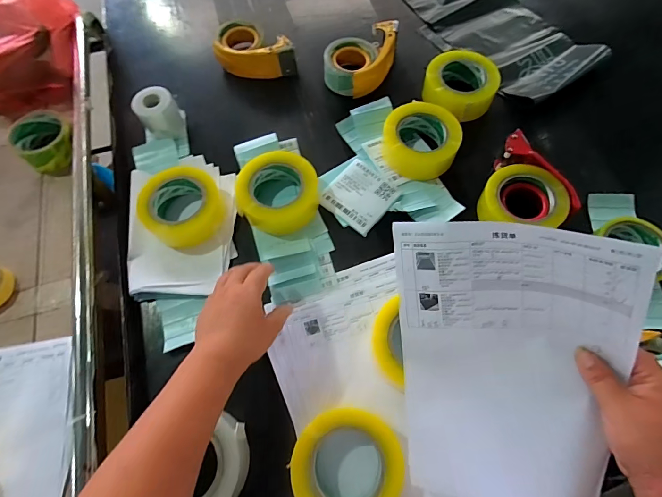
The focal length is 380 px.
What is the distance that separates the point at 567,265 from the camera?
12.68 inches

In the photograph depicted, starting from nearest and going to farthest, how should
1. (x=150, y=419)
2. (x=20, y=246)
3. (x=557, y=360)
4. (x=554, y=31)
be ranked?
(x=150, y=419), (x=557, y=360), (x=20, y=246), (x=554, y=31)

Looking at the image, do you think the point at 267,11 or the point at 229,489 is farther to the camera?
the point at 267,11

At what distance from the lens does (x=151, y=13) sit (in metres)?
0.86

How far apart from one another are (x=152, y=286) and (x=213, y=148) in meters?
0.28

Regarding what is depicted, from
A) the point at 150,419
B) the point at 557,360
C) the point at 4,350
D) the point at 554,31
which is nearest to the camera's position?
the point at 150,419

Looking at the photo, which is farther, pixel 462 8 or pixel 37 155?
pixel 462 8

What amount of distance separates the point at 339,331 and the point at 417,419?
15.7 centimetres

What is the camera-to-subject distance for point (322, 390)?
0.52m

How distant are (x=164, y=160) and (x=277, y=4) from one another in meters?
0.47

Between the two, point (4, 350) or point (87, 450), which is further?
point (4, 350)

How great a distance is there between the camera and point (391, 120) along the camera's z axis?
0.64 m

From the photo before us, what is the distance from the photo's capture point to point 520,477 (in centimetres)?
42.8

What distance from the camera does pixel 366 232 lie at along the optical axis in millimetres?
617

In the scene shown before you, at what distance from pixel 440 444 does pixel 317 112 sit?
596 millimetres

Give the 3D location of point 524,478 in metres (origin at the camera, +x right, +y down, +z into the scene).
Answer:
(0.220, 0.260, 0.425)

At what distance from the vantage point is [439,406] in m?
0.50

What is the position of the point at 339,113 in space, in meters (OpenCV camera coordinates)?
(0.015, -0.259, 0.722)

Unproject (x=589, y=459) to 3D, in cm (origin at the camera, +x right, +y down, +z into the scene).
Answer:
(26.8, 21.8, 38.8)

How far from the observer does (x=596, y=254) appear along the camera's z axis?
0.30 m

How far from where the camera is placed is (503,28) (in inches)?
32.94

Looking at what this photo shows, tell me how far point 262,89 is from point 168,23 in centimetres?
30.5

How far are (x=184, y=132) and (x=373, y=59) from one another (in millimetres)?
386
